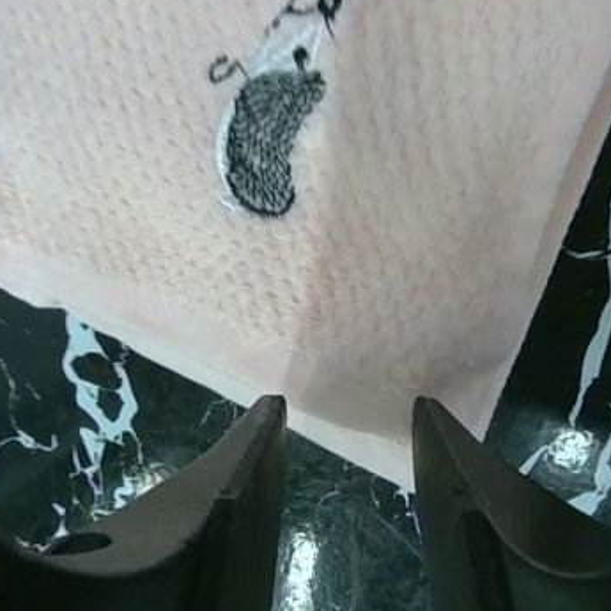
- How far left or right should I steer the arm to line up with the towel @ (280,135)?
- Left 14 millimetres
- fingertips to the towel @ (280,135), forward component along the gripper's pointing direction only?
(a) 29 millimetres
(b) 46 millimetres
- b
